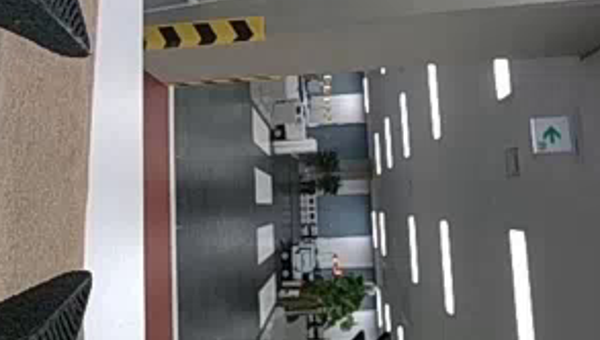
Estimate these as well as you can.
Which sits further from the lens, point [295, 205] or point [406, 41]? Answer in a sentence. That would be point [295, 205].
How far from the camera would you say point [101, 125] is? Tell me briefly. 0.52 m, roughly.
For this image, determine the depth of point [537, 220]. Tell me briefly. About 3.61 m from the camera.
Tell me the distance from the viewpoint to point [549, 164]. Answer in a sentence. Point [549, 164] sits about 3.37 m away.
